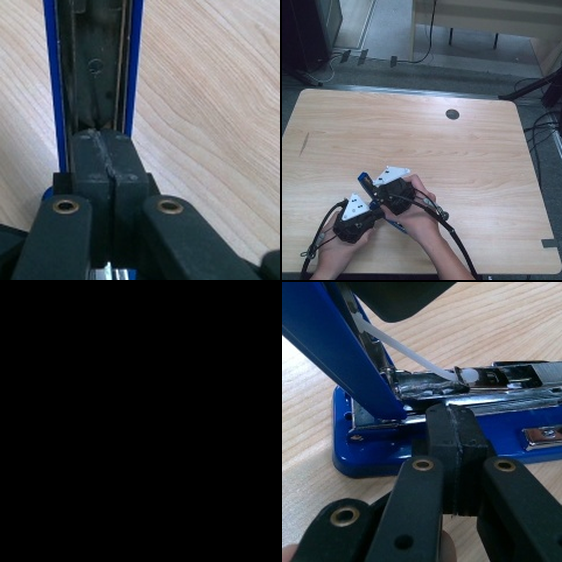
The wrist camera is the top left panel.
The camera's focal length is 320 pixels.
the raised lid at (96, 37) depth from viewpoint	8.8 cm
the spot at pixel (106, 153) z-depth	8.8 cm
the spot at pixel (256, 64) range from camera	23.4 cm
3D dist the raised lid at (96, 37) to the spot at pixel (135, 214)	4.8 cm
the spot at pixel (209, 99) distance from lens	21.4 cm
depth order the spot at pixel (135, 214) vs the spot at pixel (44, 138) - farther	the spot at pixel (44, 138)
